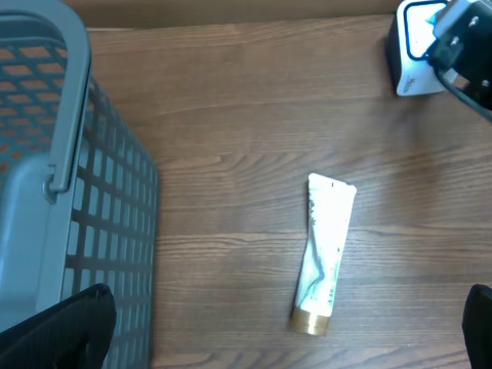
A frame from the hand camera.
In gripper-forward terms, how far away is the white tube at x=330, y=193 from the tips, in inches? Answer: 13.7 inches in the pointing direction.
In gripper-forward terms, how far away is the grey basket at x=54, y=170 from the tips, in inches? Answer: 5.5 inches in the pointing direction.
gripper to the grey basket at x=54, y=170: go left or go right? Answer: I'd say left.
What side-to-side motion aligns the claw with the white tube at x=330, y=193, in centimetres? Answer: 6.6 centimetres right, approximately.
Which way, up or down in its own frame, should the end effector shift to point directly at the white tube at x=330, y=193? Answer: It's down in the gripper's frame.
